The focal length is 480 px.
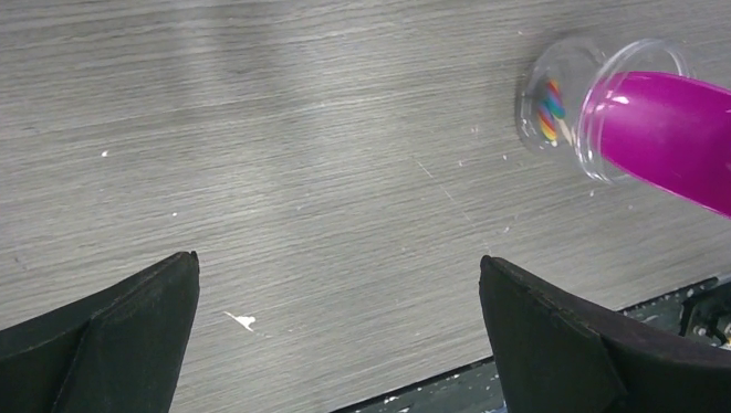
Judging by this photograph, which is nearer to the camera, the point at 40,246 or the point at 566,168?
the point at 40,246

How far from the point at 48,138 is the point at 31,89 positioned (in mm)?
22

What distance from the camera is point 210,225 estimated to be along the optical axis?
26.0 cm

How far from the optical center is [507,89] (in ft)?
0.995

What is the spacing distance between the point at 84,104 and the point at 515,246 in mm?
292

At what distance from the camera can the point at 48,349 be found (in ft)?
0.242

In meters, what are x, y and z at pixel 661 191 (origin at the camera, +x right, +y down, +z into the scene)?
(0.246, -0.012, 0.404)

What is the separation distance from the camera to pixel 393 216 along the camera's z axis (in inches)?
12.04

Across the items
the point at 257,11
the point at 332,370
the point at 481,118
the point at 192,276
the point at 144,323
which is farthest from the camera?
the point at 332,370

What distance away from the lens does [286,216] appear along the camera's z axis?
27.6cm

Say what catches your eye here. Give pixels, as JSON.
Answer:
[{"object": "clear cup", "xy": [563, 104]}]

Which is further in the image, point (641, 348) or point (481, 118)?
point (481, 118)

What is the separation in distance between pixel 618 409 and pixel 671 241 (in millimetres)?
429

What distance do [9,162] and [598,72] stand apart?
1.138 ft

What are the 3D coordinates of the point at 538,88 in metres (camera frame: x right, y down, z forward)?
(0.111, -0.076, 0.311)

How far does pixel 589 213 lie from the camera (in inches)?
14.93

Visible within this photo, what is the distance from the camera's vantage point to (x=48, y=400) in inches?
2.86

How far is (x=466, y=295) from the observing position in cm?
35.9
